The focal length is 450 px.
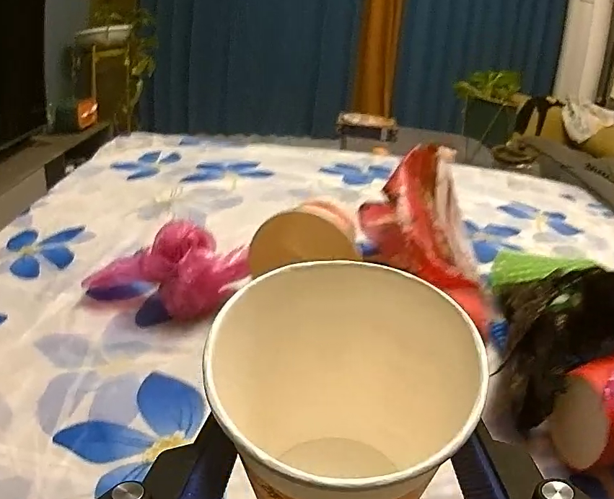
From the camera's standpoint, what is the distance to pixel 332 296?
0.129 m

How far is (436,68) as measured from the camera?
2973 millimetres

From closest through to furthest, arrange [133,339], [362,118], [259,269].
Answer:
[133,339] → [259,269] → [362,118]

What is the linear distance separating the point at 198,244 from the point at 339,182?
10.90 inches

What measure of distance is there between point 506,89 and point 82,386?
1.531m

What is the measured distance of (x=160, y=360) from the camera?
0.235 m

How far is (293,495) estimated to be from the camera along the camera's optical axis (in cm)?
8.5

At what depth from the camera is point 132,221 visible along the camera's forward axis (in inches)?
15.57

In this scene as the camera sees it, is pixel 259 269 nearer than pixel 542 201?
Yes

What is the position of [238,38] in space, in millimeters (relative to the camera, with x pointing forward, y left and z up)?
(2894, 511, 1527)

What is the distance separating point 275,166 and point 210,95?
9.249ft

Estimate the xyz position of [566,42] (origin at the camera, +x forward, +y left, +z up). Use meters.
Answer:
(2.632, -1.884, 1.629)

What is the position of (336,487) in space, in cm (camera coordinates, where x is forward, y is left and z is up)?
(7.6, -0.5, -4.6)

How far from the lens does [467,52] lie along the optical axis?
2.903m

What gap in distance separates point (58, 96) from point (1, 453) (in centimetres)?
227.0

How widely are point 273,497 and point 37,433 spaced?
15.9 centimetres

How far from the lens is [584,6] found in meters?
2.386

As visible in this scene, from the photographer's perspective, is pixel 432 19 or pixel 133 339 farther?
pixel 432 19

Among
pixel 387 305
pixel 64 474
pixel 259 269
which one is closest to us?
pixel 387 305

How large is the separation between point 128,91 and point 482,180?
2.023 m

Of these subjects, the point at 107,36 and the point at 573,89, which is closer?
the point at 107,36

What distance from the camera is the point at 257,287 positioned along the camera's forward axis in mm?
120

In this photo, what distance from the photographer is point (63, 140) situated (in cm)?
166.5
